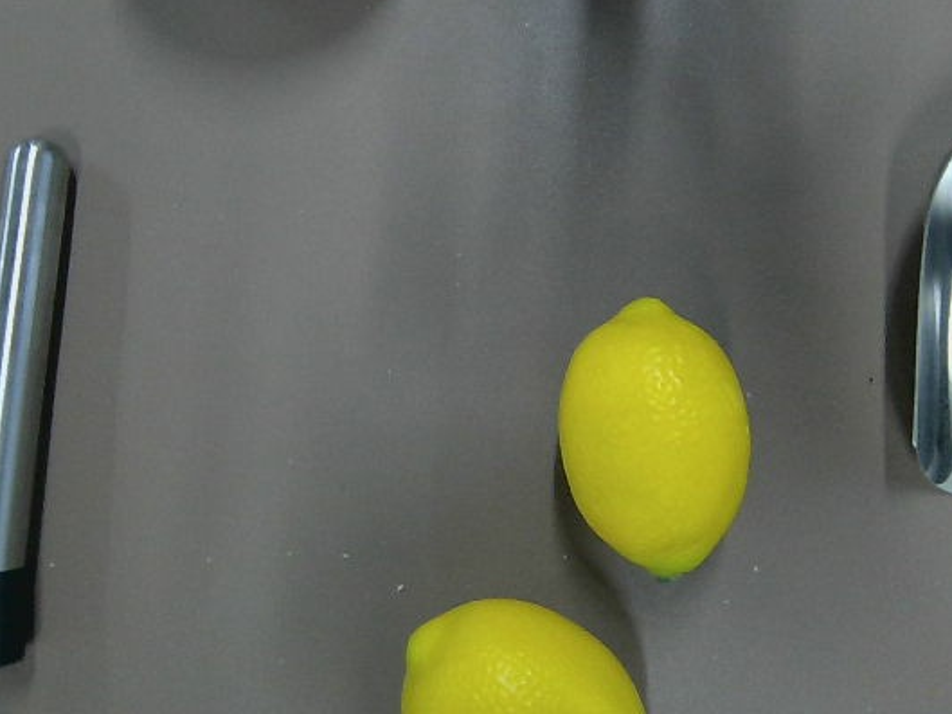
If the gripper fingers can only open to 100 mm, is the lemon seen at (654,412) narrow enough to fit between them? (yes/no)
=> Yes
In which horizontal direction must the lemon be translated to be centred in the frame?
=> left
